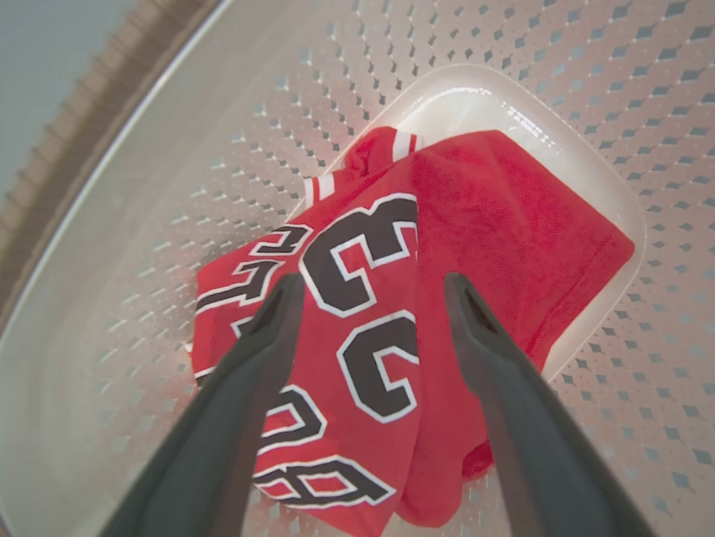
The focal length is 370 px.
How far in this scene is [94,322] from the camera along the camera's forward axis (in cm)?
15.3

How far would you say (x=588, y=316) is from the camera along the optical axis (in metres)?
0.199

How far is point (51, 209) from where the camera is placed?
11.1cm

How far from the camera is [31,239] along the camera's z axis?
0.112 meters

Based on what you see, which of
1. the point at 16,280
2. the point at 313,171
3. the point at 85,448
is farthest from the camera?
the point at 313,171

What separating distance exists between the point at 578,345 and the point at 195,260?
0.702ft

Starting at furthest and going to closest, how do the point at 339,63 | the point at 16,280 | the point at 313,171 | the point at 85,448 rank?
the point at 313,171 > the point at 339,63 > the point at 85,448 > the point at 16,280

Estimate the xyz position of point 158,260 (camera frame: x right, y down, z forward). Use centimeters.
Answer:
(-8.9, -0.4, 17.1)

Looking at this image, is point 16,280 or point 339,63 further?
point 339,63

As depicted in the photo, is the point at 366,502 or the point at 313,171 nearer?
the point at 366,502

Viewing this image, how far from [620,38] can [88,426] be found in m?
0.269

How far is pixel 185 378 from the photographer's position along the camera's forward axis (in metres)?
0.192

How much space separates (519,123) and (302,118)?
12.9 cm

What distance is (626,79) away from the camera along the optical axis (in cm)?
15.6

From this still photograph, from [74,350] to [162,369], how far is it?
44 millimetres

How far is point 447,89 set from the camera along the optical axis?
8.17 inches

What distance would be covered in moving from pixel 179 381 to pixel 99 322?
50mm

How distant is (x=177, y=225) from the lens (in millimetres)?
166

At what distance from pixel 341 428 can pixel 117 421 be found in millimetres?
94

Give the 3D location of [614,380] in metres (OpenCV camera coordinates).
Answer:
(0.125, 0.054, 0.168)

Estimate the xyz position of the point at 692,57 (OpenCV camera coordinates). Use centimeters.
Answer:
(13.2, -8.3, 12.6)

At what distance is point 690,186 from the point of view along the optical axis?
0.162 m

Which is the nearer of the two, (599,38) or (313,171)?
(599,38)
